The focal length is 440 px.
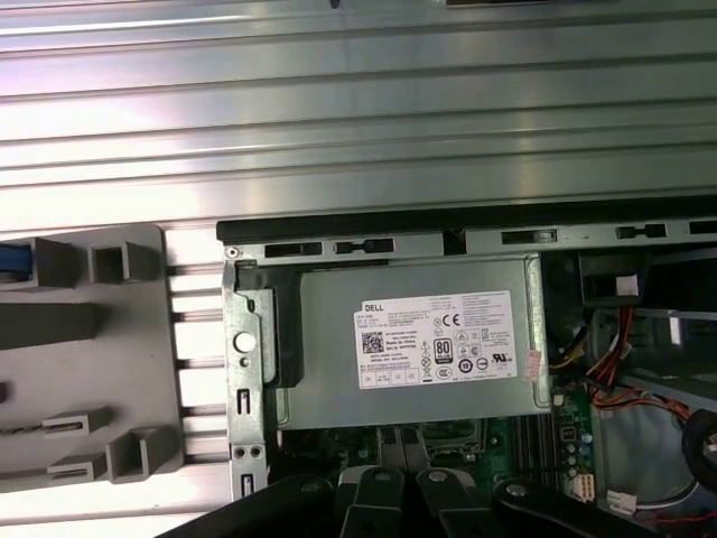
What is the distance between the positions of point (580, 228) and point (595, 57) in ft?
0.853

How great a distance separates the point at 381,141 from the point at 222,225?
0.213 m

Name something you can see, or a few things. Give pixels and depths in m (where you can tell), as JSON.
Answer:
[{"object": "rack", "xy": [101, 337], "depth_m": 0.365}, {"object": "disk", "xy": [8, 260]}]

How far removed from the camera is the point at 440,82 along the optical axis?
0.380 m

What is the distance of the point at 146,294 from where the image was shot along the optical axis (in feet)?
1.206

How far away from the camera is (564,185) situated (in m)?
0.376

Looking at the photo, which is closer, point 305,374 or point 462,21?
point 305,374

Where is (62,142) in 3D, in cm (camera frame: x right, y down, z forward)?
(-25.6, -11.3, 37.9)

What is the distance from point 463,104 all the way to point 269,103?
6.56 inches

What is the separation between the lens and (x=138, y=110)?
380mm

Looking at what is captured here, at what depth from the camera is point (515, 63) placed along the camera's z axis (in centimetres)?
38.1

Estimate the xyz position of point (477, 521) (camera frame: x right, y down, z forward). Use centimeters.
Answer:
(2.5, 5.1, 9.0)

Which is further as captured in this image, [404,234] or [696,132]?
[696,132]

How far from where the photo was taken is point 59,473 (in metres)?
0.338

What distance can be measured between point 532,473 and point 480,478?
0.042 m

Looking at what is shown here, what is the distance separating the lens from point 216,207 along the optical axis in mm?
376

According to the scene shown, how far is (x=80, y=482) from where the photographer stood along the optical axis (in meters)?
0.336
